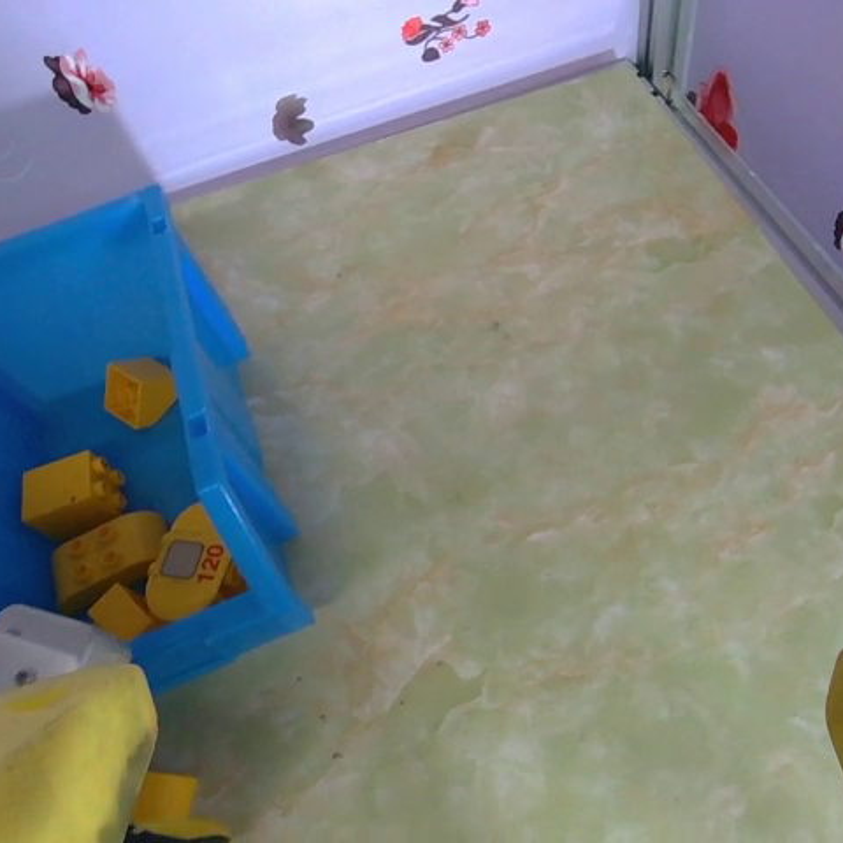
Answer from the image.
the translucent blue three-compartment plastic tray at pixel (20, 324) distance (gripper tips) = 409mm
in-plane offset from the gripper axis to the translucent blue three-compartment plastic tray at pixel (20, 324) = left by 265mm and down by 40mm
